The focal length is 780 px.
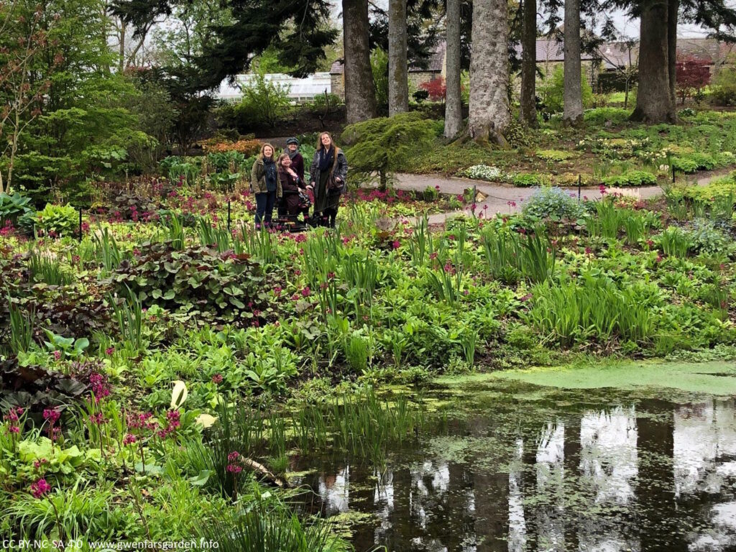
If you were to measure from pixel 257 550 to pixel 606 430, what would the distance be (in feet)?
8.41

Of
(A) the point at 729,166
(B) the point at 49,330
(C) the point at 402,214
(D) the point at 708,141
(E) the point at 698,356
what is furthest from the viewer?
(D) the point at 708,141

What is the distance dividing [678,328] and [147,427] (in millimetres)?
4641

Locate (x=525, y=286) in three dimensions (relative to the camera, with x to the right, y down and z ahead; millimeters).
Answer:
(1534, 101, 7547)

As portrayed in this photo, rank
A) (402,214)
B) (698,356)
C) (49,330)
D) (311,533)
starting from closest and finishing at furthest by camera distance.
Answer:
(311,533), (49,330), (698,356), (402,214)

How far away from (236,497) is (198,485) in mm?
183

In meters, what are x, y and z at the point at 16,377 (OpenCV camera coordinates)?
(-1.85, 0.54, 4.09)

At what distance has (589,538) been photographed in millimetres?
3248

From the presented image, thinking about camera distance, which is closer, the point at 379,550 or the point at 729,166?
the point at 379,550

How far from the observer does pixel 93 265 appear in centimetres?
821

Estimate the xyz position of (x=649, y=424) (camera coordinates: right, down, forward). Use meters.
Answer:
(1.72, 0.91, 4.74)

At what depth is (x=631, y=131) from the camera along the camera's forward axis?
72.7 ft

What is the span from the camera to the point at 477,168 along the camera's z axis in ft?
54.4

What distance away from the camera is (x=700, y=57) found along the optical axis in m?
56.0

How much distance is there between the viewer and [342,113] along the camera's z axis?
96.1ft

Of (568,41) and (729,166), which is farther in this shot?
(568,41)

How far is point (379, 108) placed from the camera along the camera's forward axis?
2819cm

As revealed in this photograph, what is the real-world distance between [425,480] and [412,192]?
34.0 feet

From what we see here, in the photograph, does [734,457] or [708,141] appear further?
[708,141]

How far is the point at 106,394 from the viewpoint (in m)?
4.05

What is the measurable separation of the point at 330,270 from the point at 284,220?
3.17 meters

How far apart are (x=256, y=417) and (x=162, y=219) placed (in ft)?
22.0

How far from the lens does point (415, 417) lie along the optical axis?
15.9 feet
